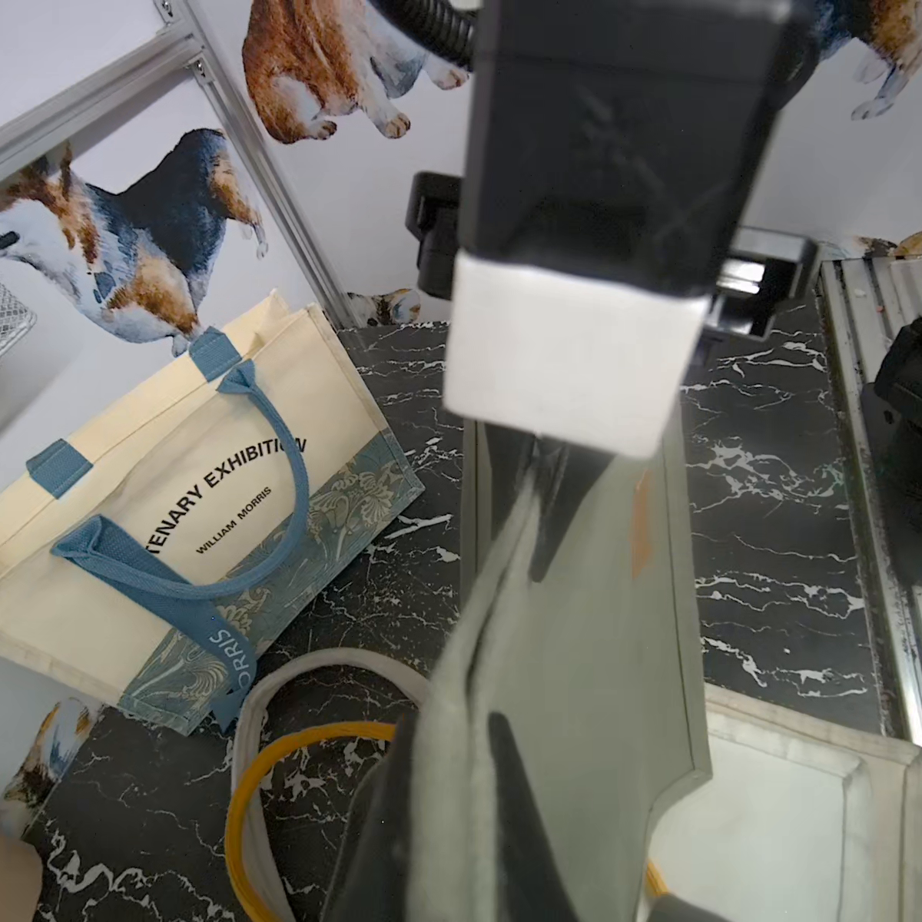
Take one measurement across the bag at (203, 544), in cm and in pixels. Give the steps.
Actual span ≈ 25.7 cm
Edge pixels: (90, 422), (282, 629)
Span in pixels = sqrt((282 - 90)^2 + (629 - 422)^2) = 282 px
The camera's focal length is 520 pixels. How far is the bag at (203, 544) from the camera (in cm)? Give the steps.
Distance = focal length * actual span / span in pixels = 520 * 25.7 / 282 = 47.4 cm
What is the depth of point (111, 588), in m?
0.415
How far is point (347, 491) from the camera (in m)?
0.547
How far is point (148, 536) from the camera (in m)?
0.425
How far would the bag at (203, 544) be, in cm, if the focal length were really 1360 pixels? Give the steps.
Distance = focal length * actual span / span in pixels = 1360 * 25.7 / 282 = 123.9 cm
